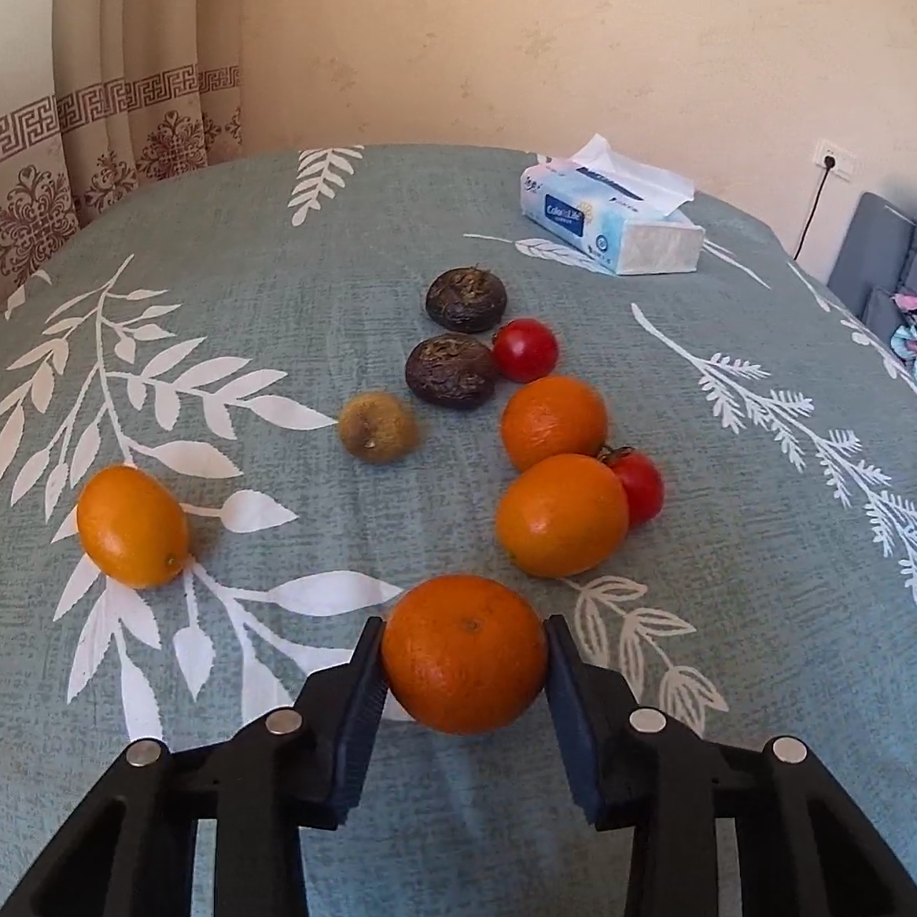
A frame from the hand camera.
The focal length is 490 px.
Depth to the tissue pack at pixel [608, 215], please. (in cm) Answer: 27.0cm
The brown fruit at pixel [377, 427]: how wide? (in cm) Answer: 2.8cm
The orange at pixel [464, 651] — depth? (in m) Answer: 0.099m
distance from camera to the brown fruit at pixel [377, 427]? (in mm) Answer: 165mm
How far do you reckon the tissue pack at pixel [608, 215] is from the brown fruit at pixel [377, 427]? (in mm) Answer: 234mm
